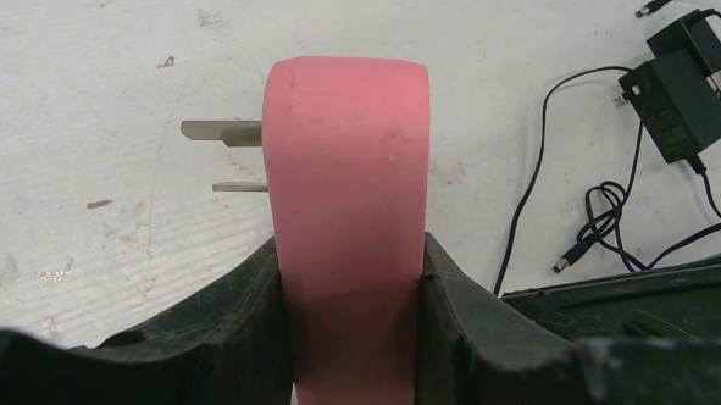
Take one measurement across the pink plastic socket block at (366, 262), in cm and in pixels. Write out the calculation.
Physical size ≈ 2.9 cm
Edges: (278, 262), (422, 262)
Size in the image = 422 - 278 = 144 px
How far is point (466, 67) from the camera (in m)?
0.367
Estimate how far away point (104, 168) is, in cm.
29.4
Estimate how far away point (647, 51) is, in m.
0.411
